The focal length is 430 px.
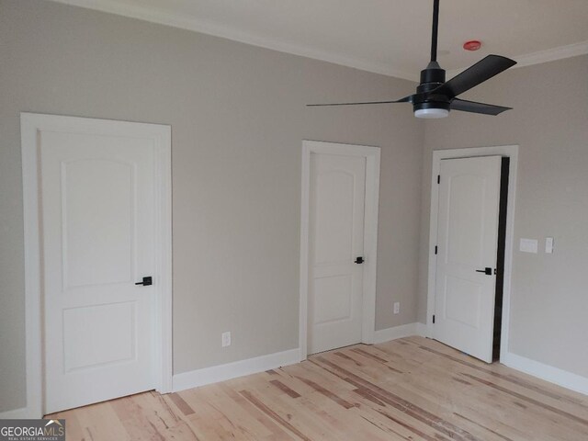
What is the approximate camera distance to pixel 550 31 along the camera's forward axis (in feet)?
10.7

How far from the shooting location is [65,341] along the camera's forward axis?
3027mm

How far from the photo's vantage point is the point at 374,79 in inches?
172

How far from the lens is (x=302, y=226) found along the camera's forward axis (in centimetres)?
397

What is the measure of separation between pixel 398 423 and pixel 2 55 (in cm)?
356

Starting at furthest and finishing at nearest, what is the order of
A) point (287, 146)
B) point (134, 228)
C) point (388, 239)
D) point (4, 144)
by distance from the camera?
point (388, 239) > point (287, 146) > point (134, 228) > point (4, 144)

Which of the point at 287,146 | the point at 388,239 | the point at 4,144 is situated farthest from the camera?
the point at 388,239

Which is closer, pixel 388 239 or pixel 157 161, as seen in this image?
pixel 157 161

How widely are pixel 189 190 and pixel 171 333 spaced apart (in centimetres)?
114

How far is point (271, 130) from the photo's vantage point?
12.2ft

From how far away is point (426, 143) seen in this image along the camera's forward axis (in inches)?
189

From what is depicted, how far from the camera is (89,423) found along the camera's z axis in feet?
9.51

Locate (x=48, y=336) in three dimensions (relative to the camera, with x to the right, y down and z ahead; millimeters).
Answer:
(-1701, 804, 2953)

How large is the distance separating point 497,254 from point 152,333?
3187 mm

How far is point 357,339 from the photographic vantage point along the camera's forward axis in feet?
15.0

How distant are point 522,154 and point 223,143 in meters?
2.70

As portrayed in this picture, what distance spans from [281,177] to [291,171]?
13 cm

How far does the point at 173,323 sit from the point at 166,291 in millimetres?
270

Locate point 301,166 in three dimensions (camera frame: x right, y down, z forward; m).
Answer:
(0.07, -0.50, 3.93)

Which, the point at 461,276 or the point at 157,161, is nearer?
the point at 157,161

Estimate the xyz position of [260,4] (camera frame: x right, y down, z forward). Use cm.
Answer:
(-23, -148, 292)

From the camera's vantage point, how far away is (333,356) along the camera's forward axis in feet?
13.9
